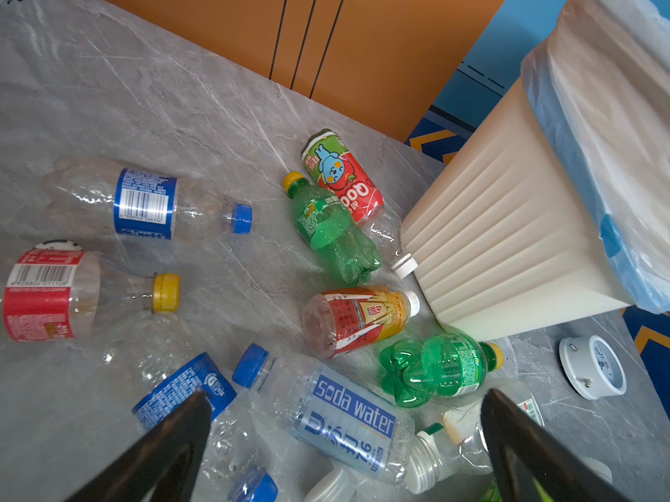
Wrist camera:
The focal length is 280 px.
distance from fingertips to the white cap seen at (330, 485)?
About 17.8 centimeters.

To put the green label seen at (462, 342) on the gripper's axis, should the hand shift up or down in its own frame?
Down.

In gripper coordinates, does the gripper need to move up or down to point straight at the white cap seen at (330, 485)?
Down.

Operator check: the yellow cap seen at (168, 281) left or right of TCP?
Left.

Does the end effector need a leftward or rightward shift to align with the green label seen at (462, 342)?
Right.

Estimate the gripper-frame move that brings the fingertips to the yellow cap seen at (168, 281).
Left: 14.5 centimeters, then down: 4.1 centimeters, then forward: 13.7 centimeters.

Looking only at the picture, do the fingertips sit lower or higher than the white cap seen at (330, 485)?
Higher.

